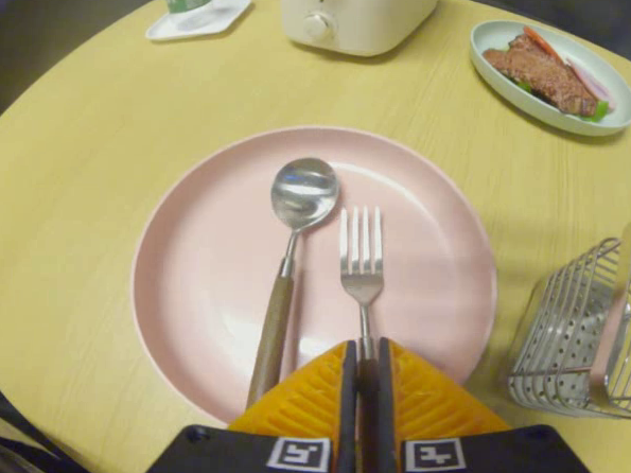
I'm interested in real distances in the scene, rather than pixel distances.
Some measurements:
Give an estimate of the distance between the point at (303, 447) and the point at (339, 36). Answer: 34.5 cm
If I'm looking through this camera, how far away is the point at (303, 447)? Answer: 6.9 cm
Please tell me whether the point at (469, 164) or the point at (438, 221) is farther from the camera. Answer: the point at (469, 164)
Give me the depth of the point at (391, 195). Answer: 22.2 cm
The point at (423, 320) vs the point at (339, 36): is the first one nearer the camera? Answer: yes
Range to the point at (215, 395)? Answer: 16.7 cm
